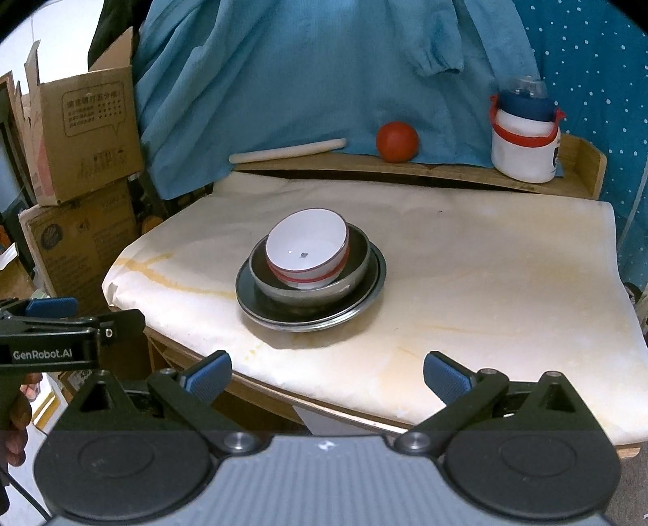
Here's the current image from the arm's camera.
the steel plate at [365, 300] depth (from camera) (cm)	28.4
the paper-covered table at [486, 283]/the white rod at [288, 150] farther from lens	white rod
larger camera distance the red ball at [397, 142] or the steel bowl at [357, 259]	red ball
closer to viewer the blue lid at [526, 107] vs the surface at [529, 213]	blue lid at [526, 107]
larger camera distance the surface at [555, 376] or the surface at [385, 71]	surface at [385, 71]
